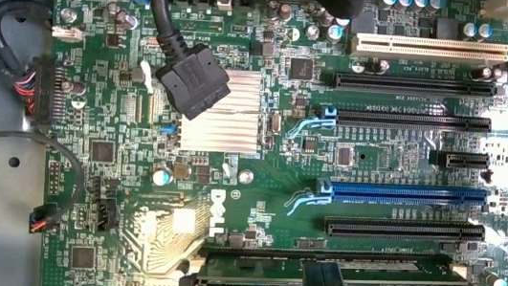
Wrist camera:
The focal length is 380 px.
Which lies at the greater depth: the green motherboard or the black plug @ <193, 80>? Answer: The green motherboard
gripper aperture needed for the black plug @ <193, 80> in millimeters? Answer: 22 mm
